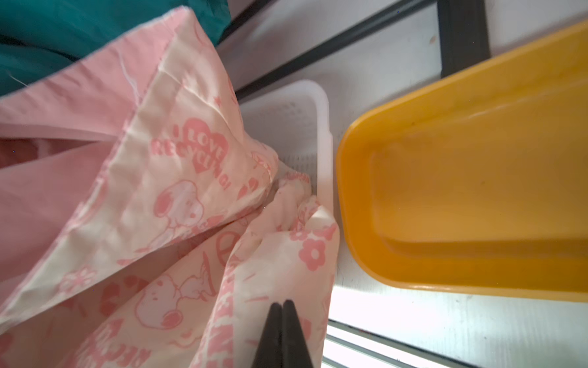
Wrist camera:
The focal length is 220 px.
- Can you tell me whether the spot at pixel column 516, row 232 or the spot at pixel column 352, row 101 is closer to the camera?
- The spot at pixel column 516, row 232
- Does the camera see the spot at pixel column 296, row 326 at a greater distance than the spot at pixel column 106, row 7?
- No
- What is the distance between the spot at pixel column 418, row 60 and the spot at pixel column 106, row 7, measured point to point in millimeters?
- 385 millimetres
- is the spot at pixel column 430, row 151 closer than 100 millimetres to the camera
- No
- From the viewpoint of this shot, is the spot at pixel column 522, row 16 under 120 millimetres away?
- No
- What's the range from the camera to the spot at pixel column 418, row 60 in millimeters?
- 281 millimetres
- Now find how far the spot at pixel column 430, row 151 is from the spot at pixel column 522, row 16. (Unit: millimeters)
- 140 millimetres
